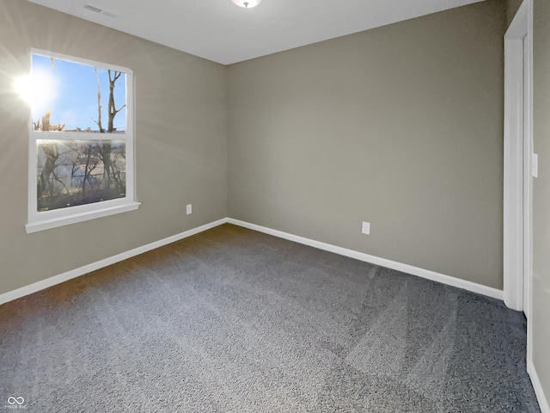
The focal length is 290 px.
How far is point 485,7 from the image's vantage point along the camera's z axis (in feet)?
7.53

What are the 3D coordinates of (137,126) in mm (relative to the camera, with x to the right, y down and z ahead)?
(-1523, -883, 3229)

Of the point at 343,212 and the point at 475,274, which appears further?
the point at 343,212

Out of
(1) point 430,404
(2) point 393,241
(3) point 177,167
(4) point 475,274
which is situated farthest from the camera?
(3) point 177,167

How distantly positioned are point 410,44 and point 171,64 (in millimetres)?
2615

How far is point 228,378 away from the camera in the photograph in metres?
1.61

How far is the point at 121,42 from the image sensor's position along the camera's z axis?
2.97 meters

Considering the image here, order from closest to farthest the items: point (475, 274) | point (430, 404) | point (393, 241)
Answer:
1. point (430, 404)
2. point (475, 274)
3. point (393, 241)

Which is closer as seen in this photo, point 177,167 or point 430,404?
point 430,404

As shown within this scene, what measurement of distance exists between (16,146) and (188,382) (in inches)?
91.0

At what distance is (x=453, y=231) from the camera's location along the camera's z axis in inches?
103

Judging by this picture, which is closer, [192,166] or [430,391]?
[430,391]

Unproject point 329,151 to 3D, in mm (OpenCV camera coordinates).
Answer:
(627, -636, 3336)

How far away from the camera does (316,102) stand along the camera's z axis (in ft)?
11.1

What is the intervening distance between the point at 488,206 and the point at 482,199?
71mm

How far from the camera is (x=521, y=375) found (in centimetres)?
161

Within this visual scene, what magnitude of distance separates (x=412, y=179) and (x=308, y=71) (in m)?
1.71

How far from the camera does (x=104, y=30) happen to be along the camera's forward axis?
9.26 feet

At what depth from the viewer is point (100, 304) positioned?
232 centimetres

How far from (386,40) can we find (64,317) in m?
3.62

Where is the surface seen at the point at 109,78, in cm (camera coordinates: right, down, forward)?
(-172, -133, 302)

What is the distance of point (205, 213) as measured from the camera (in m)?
4.23

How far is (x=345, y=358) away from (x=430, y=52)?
102 inches
